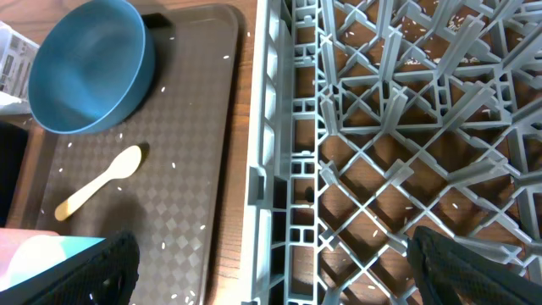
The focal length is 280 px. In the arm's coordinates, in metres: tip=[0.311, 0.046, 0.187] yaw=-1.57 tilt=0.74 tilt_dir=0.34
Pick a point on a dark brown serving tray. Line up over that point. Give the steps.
Dark brown serving tray: pixel (157, 203)
Spot straight below the gripper: (324, 235)
Gap right in the picture ≈ -0.204 m
Gap up in the picture ≈ 0.034 m
Picture right, in the arm's axes = (cos(yaw), sin(yaw)) = (cos(-1.57), sin(-1.57)) = (0.001, -1.000)
Picture up, in the arm's axes = (-sin(yaw), cos(yaw)) = (1.000, 0.001)
Move = gap right * picture right + gap up * picture up = -0.204 * (0.001, -1.000) + 0.034 * (1.000, 0.001) = (0.034, 0.204) m
New position = tip + move = (0.311, 0.046) + (0.034, 0.204) = (0.345, 0.250) m
Distance to move = sqrt(0.034^2 + 0.204^2) = 0.207 m
Lined up before the move (within 0.02 m)? 0.207 >= 0.02, so no
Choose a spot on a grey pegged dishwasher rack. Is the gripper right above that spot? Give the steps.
Grey pegged dishwasher rack: pixel (277, 164)
Spot straight below the gripper: (324, 235)
Gap right in the picture ≈ -0.037 m
Gap up in the picture ≈ 0.064 m
Picture right, in the arm's axes = (cos(yaw), sin(yaw)) = (cos(-1.57), sin(-1.57)) = (0.001, -1.000)
Picture up, in the arm's axes = (-sin(yaw), cos(yaw)) = (1.000, 0.001)
Move = gap right * picture right + gap up * picture up = -0.037 * (0.001, -1.000) + 0.064 * (1.000, 0.001) = (0.064, 0.037) m
New position = tip + move = (0.311, 0.046) + (0.064, 0.037) = (0.375, 0.083) m
Distance to move = sqrt(0.064^2 + 0.037^2) = 0.074 m
Lined up (within 0.02 m)? 0.074 >= 0.02, so no
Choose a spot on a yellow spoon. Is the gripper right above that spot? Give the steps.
Yellow spoon: pixel (124, 164)
Spot straight below the gripper: (324, 235)
Gap right in the picture ≈ -0.255 m
Gap up in the picture ≈ 0.084 m
Picture right, in the arm's axes = (cos(yaw), sin(yaw)) = (cos(-1.57), sin(-1.57)) = (0.001, -1.000)
Picture up, in the arm's axes = (-sin(yaw), cos(yaw)) = (1.000, 0.001)
Move = gap right * picture right + gap up * picture up = -0.255 * (0.001, -1.000) + 0.084 * (1.000, 0.001) = (0.084, 0.255) m
New position = tip + move = (0.311, 0.046) + (0.084, 0.255) = (0.395, 0.301) m
Distance to move = sqrt(0.084^2 + 0.255^2) = 0.268 m
Lined up (within 0.02 m)? 0.268 >= 0.02, so no
